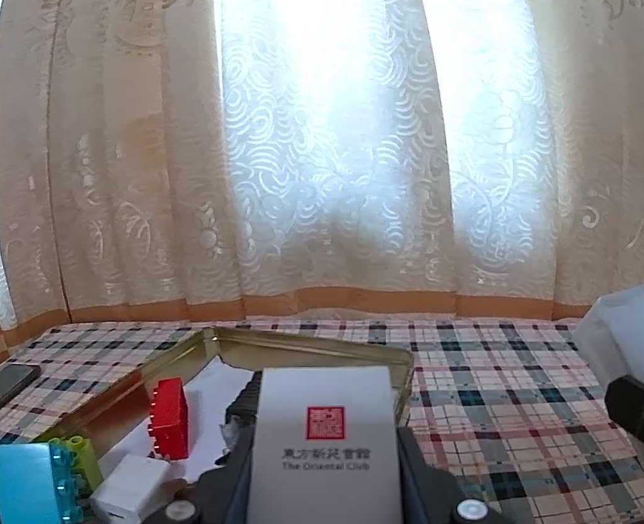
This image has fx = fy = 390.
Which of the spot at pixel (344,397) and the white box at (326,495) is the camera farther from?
The spot at pixel (344,397)

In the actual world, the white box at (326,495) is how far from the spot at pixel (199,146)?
43.9 cm

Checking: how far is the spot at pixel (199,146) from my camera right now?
44.1 cm

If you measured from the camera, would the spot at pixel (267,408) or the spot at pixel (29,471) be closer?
The spot at pixel (267,408)

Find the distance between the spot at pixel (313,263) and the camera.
50.5 cm

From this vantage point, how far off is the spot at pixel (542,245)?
43.9 cm

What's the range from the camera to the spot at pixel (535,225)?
43.3 cm

